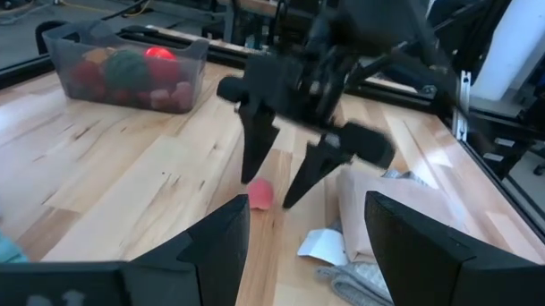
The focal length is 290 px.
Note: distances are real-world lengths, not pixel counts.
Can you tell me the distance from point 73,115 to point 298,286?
35.1 centimetres

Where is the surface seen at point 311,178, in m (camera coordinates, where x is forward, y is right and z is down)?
(0.264, 0.036, 0.023)

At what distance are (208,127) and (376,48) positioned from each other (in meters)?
0.268

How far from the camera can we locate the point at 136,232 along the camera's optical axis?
9.90 inches

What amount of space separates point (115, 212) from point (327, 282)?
0.199 metres

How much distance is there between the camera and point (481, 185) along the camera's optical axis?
0.435 meters

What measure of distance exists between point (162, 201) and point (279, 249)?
0.404 ft

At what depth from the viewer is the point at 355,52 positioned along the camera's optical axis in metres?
0.250

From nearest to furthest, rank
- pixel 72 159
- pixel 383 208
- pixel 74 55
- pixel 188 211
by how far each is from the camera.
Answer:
pixel 383 208, pixel 188 211, pixel 72 159, pixel 74 55

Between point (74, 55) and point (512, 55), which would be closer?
point (74, 55)

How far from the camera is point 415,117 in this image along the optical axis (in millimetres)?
623

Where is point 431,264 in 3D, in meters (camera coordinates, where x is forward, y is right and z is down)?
(0.066, 0.037, 0.026)

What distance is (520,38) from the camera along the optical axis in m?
3.325

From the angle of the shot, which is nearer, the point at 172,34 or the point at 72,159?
the point at 72,159

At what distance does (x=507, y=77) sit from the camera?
3.515 m

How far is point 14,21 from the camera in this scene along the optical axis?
2.865 metres

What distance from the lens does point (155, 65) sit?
39.1 centimetres

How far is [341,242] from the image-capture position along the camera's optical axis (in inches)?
10.36

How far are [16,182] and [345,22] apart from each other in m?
0.321

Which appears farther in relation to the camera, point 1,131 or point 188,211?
point 1,131

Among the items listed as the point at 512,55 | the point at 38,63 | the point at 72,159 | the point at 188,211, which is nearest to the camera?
the point at 188,211

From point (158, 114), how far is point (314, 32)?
0.266 m

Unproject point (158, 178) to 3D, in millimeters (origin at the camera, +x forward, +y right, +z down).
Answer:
(313, -122, 27)
